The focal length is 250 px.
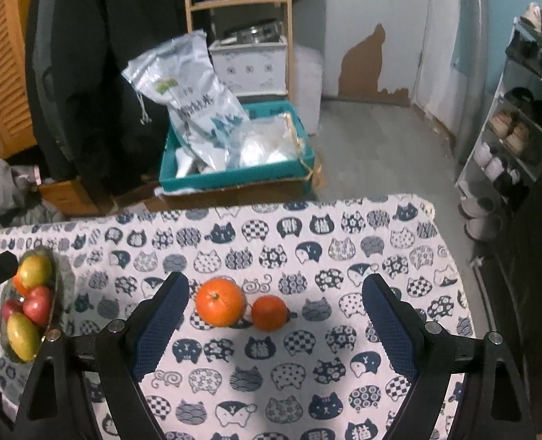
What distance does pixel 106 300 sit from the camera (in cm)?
29.7

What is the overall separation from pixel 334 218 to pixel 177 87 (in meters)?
0.43

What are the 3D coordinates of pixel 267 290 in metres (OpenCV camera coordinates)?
(-0.005, 0.099, 0.334)

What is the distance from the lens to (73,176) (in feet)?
2.37

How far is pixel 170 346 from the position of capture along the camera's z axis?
280 mm

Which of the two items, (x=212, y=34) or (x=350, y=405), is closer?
(x=350, y=405)

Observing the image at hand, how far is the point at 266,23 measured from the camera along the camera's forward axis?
60.7 centimetres

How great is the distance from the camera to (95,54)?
36.7 cm

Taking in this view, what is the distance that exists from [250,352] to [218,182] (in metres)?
0.35

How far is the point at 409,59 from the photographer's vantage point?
3.929ft

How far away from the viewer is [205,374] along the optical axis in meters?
0.26

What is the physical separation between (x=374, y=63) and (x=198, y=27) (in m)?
1.19

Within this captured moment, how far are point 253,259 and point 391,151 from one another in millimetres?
1076

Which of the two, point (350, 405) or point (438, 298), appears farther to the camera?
point (438, 298)

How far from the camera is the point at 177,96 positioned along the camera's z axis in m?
0.46

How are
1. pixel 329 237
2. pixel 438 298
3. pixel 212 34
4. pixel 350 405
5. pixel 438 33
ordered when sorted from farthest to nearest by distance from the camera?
pixel 438 33 > pixel 212 34 > pixel 329 237 > pixel 438 298 > pixel 350 405

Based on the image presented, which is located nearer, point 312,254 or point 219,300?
point 219,300

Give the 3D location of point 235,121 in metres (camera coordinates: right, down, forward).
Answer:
(-0.092, -0.254, 0.594)

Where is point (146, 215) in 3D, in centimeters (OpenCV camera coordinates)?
(-21.7, -0.6, 39.0)

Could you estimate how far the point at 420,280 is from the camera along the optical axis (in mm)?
304

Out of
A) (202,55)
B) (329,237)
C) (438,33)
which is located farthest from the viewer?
(438,33)

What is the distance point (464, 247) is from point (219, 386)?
966 mm

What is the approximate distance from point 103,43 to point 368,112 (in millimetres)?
1485
